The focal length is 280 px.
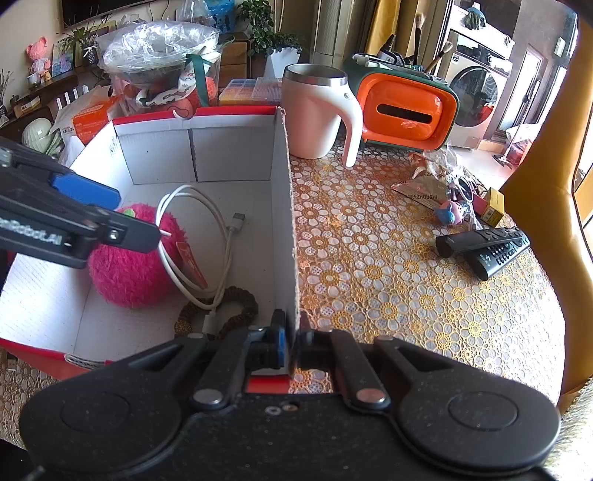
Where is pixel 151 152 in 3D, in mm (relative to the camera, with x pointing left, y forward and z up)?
(176, 299, 126)

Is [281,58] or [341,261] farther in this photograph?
[281,58]

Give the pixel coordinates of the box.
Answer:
[285, 207]

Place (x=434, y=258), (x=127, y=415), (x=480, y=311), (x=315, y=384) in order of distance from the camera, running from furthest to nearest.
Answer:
(x=434, y=258)
(x=480, y=311)
(x=315, y=384)
(x=127, y=415)

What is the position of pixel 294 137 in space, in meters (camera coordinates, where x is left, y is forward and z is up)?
(-0.004, 0.373, 0.167)

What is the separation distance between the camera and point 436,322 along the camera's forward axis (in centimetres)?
25.2

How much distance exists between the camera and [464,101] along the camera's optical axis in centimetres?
136.7

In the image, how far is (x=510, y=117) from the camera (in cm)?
156.1

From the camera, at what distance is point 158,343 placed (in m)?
0.212

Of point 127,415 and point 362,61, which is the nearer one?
point 127,415

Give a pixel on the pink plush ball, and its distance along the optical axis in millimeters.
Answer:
[130,270], 186 millimeters

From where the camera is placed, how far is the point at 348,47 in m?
1.263

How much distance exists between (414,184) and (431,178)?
27 millimetres

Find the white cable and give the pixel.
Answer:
(208, 237)

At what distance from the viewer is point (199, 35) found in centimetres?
34.2

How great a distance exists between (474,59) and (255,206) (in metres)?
1.807

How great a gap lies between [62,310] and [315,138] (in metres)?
0.373

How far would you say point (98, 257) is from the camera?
0.184m

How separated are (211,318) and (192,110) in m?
0.390

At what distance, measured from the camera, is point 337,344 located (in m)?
0.086
